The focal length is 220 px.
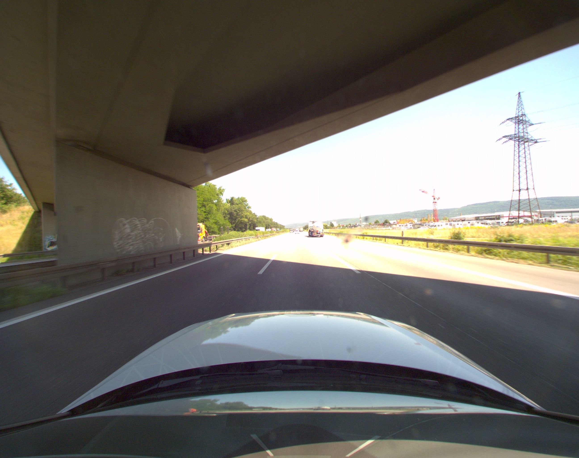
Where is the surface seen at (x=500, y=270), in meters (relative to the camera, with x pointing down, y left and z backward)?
(1.47, -7.18, -7.53)

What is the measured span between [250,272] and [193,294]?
281cm

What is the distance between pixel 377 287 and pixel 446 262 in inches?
235

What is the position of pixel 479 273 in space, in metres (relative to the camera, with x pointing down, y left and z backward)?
(1.48, -6.05, -7.06)

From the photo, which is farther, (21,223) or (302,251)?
(21,223)

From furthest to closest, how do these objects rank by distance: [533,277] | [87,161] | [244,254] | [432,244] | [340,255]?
[432,244] → [244,254] → [340,255] → [87,161] → [533,277]

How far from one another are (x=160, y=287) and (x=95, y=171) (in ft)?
18.3

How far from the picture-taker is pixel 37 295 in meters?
5.00

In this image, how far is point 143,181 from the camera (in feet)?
34.2

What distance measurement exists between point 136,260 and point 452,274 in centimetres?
1144

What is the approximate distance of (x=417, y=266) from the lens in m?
8.59

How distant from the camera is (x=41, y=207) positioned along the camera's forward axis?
2881 cm

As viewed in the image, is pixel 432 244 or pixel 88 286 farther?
pixel 432 244

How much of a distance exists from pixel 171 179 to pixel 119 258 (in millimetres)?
7052

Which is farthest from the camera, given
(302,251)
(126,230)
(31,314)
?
(302,251)

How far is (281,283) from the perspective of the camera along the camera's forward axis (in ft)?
20.3

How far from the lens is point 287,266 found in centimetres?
888

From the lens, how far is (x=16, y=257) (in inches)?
864

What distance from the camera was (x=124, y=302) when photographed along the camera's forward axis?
4.72 metres

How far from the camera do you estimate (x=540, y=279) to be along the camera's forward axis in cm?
618

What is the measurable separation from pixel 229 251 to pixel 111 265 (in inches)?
346

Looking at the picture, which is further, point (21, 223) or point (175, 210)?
point (21, 223)

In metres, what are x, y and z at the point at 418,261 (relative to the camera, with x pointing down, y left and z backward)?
(1.52, -5.66, -9.80)
